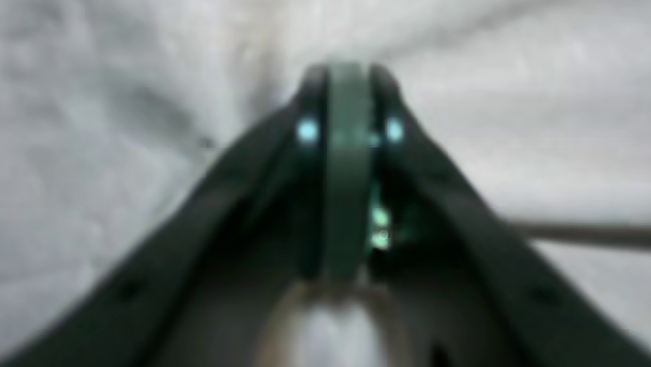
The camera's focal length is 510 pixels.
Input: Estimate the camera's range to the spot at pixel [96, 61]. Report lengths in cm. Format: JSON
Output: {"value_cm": 12.7}
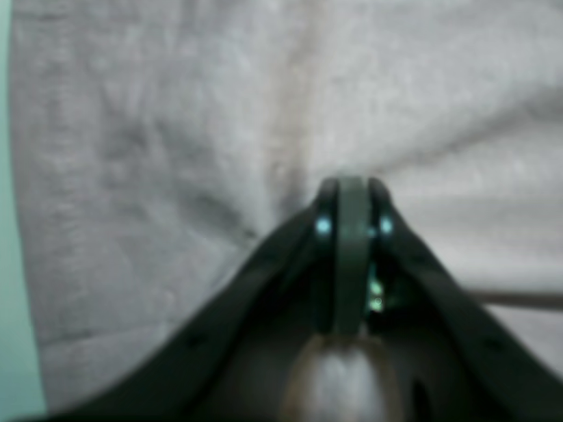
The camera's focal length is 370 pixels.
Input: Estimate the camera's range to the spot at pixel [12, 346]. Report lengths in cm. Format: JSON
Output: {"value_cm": 14.5}
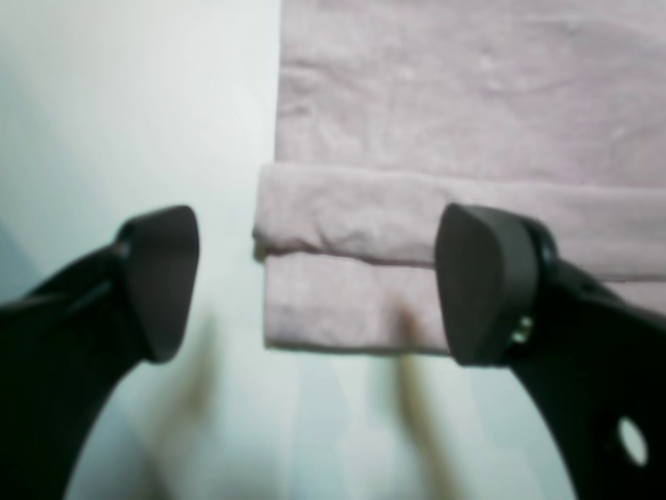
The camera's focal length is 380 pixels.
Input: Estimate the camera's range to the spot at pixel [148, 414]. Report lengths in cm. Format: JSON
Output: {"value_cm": 18.6}
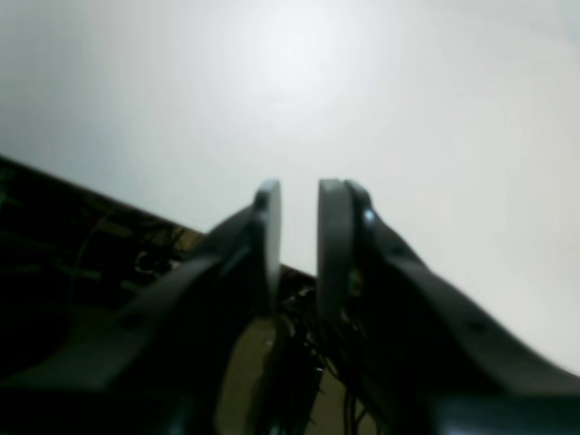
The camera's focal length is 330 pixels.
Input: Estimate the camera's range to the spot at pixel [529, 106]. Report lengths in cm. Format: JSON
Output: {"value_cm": 20.9}
